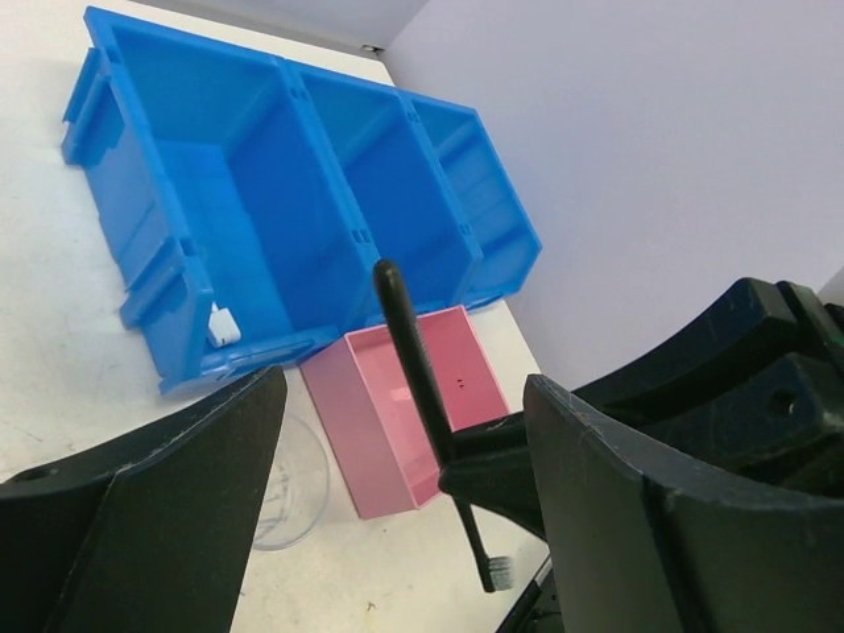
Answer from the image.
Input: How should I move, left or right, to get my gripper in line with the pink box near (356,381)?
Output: left
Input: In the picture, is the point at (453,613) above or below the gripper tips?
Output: below
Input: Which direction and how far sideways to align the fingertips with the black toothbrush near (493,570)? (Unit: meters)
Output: 0.040 meters to the right
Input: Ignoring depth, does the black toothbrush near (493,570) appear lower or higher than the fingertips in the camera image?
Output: lower
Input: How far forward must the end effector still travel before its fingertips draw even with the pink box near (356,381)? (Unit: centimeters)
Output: 14.4 centimeters
